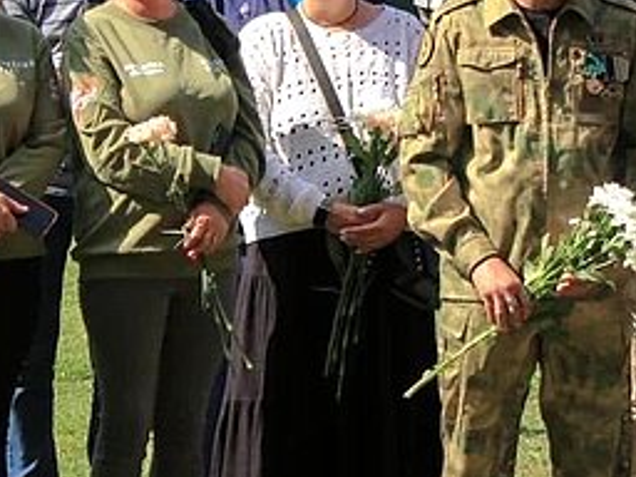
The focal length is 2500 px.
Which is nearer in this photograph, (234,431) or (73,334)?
(234,431)

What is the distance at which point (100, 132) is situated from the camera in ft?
23.1

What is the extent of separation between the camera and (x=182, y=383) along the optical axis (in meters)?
7.28

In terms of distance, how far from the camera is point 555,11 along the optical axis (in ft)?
21.7

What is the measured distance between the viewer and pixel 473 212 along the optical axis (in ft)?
21.8

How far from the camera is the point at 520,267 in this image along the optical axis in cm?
656

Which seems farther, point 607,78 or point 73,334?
point 73,334

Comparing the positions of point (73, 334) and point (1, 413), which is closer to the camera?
point (1, 413)

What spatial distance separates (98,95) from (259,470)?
1.24 m

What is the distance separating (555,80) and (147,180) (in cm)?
120

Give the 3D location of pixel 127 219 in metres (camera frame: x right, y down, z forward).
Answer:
(-0.54, -0.05, 7.10)

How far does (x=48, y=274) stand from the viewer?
8860 millimetres

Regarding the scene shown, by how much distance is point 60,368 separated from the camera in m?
13.2

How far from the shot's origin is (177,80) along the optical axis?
7.14 metres

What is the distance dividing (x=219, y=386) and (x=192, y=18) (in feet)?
3.70

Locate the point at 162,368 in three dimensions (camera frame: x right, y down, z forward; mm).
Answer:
(-448, 377, 7279)

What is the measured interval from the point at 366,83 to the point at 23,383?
7.19 feet

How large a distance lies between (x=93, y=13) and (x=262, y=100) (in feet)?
1.88

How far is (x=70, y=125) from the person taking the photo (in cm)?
718

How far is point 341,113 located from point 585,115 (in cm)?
99

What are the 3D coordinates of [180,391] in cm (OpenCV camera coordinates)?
(-40, 44, 729)
